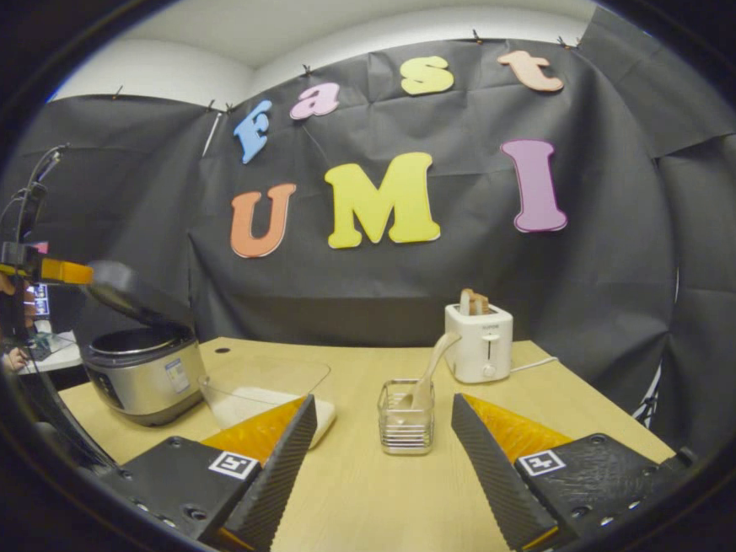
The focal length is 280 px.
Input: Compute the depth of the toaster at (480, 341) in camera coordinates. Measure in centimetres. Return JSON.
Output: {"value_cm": 50.1}
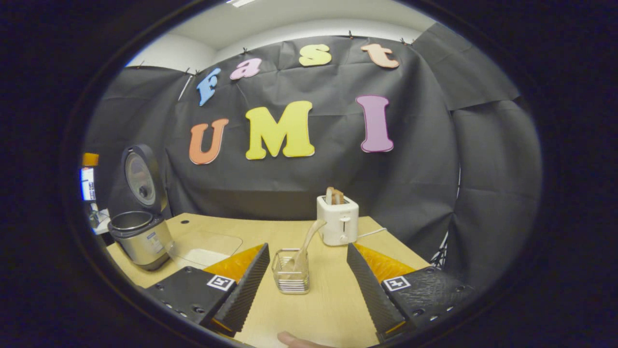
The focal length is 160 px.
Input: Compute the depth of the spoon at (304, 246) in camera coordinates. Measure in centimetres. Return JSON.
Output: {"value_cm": 30.7}
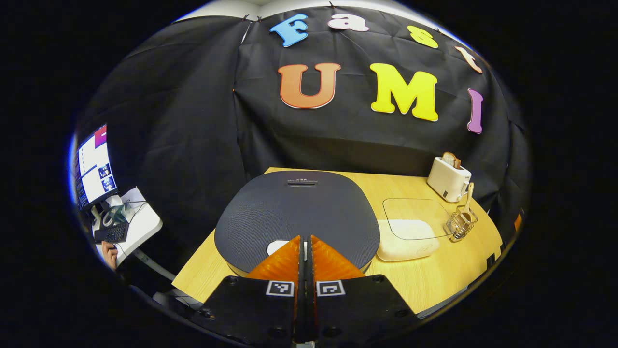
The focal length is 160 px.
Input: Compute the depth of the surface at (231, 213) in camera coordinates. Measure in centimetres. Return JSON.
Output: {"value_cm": 16.6}
